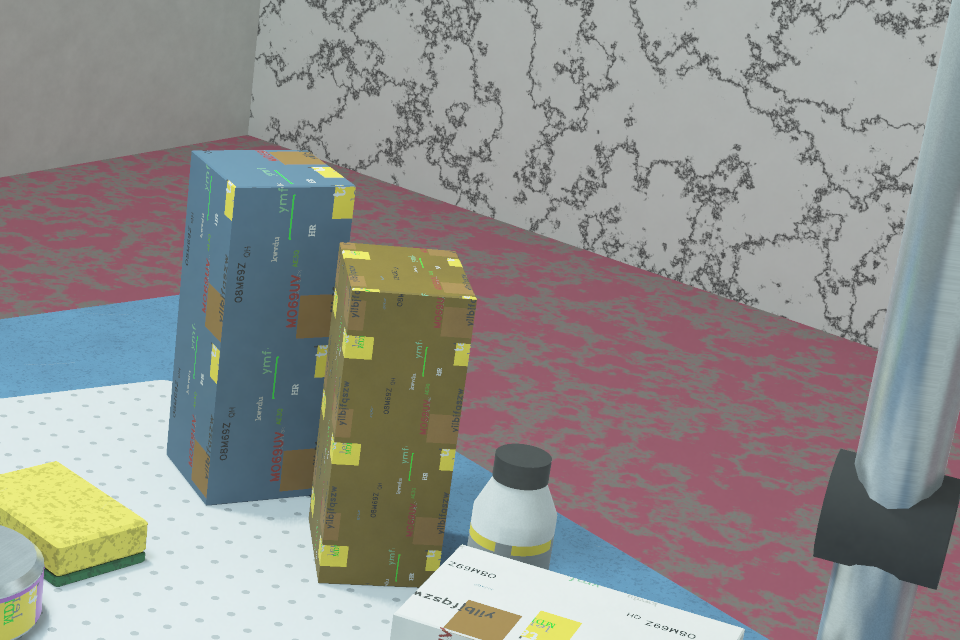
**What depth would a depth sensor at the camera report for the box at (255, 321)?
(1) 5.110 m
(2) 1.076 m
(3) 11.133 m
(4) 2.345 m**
2

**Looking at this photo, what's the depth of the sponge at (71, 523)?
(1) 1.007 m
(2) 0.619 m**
1

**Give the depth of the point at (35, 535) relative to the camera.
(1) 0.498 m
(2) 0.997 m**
2

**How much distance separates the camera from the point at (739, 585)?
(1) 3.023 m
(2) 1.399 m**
1

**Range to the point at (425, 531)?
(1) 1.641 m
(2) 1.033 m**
2

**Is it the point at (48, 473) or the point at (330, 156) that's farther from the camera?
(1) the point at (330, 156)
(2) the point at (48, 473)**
1

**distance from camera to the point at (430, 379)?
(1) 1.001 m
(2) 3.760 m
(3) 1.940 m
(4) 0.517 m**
1

